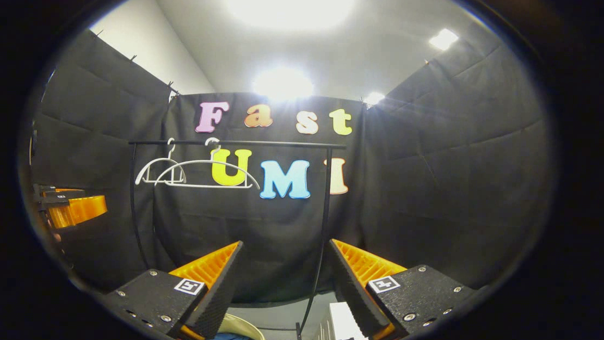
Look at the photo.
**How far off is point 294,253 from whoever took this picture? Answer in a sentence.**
Looking through the camera, point 294,253 is about 1.032 metres away.

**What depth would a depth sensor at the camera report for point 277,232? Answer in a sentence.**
Point 277,232 sits 1.043 metres from the camera.

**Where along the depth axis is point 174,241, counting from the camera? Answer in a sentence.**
Point 174,241 has a depth from the camera of 0.867 metres.

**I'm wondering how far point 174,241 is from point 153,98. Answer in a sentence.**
Between point 153,98 and point 174,241, the distance is 1.338 metres.

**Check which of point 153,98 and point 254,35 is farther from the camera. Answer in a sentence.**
Seen from the camera, of point 153,98 and point 254,35 the further one is point 254,35.

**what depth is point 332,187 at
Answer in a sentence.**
In this image, the depth of point 332,187 is roughly 1.183 metres.

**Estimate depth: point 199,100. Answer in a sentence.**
Point 199,100 has a depth from the camera of 1.252 metres.

